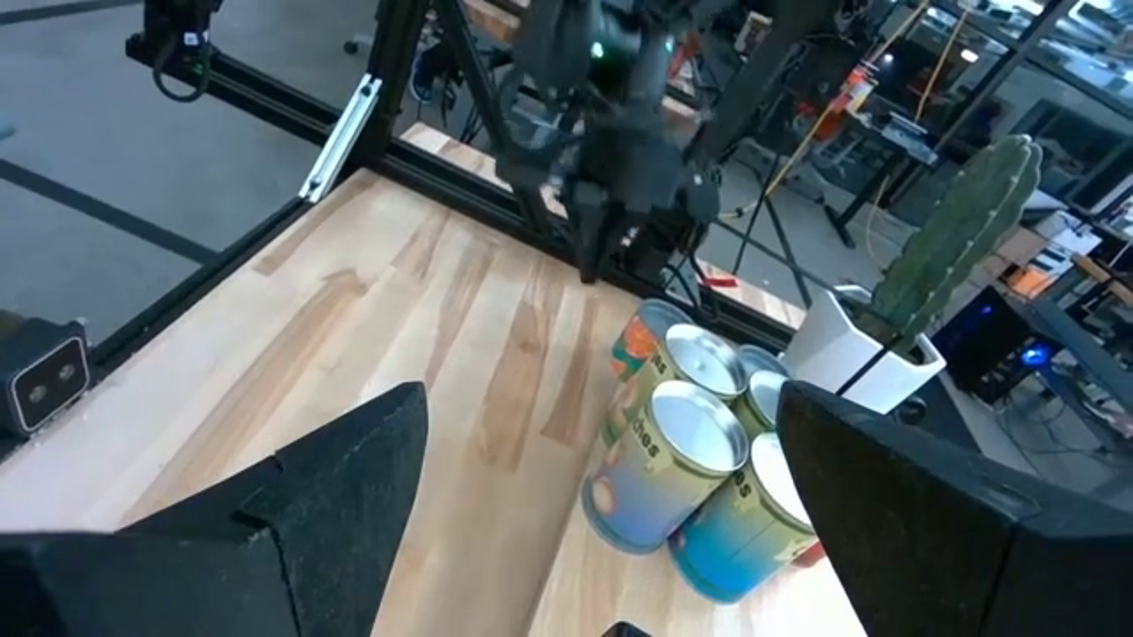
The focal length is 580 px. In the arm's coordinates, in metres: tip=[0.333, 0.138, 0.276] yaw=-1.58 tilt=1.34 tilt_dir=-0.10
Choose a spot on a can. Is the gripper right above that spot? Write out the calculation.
Can: at (678, 452)
Going straight down, the gripper lands: below the image
Gap right in the image ≈ 0.117 m
Gap up in the image ≈ 0.149 m
Image right, in the arm's axes = (cos(yaw), sin(yaw)) = (cos(-1.58), sin(-1.58)) = (-0.009, -1.000)
Image up, in the arm's axes = (-sin(yaw), cos(yaw)) = (1.000, -0.009)
Move = gap right × image right + gap up × image up = 0.117 × (-0.009, -1.000) + 0.149 × (1.000, -0.009) = (0.148, -0.118) m
Target = tip + move = (0.333, 0.138) + (0.148, -0.118) = (0.481, 0.020) m
Distance to move = √(0.148² + (-0.118)²) = 0.189 m
Lined up (within 0.02 m)? 0.189 ≥ 0.02, so no
